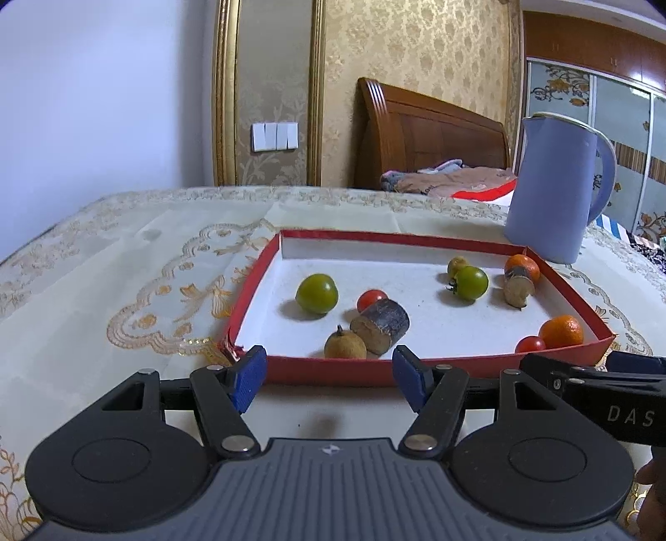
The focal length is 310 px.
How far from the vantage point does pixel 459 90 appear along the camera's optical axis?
1.65m

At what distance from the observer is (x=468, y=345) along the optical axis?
0.785 ft

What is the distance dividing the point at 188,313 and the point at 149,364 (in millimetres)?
68

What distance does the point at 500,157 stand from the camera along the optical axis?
2.13 metres

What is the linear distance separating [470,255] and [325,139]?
0.96 meters

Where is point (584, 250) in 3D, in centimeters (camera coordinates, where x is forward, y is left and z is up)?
(46.7, -50.7, 5.2)

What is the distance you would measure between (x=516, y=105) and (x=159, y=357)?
11.015ft

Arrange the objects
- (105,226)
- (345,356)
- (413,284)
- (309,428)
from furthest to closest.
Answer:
(105,226) → (413,284) → (345,356) → (309,428)

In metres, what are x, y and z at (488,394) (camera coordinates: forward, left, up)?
(0.087, -0.052, -0.038)

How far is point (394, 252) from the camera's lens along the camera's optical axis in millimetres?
356

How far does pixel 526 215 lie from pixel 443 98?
1547mm

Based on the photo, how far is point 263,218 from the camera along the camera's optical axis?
46.3cm

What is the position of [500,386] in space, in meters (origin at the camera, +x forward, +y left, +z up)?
(0.080, -0.051, -0.033)

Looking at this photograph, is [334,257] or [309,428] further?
[334,257]

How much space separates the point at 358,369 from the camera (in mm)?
182

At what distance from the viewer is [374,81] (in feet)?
3.73

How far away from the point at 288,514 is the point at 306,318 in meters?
0.22

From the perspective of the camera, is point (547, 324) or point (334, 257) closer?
point (547, 324)

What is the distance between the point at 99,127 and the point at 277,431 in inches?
36.47

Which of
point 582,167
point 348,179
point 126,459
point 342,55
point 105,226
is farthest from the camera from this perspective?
point 348,179

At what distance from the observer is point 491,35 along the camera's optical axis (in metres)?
1.70

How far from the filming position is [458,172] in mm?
1430

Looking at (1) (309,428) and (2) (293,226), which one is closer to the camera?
(1) (309,428)
